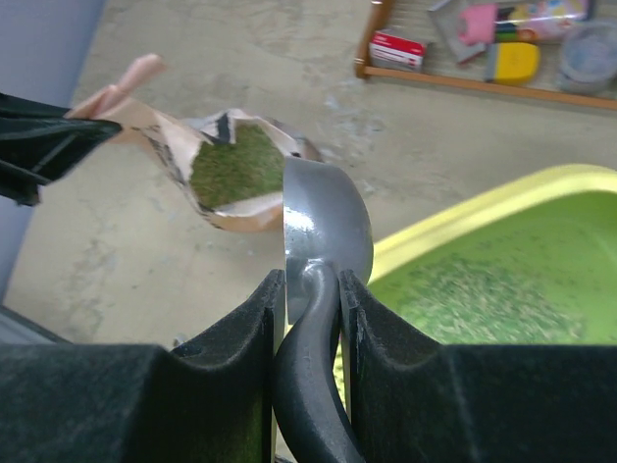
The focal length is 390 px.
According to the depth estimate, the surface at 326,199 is 16.7 centimetres from the camera.
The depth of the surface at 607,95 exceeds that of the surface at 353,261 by 22.9 centimetres.
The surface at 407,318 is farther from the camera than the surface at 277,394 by 34.8 centimetres.
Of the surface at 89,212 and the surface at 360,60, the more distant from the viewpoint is the surface at 89,212.
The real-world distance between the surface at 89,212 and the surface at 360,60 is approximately 51.7 centimetres.
